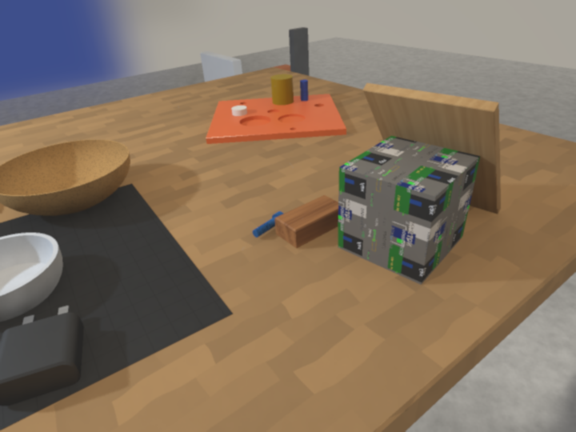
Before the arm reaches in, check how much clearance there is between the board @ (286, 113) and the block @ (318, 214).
Roughly 0.201 metres.
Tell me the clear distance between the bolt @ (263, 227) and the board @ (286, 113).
Roughly 0.212 metres.
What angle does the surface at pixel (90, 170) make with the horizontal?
Roughly 38°.
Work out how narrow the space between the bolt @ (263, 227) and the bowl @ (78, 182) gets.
Roughly 0.158 metres.
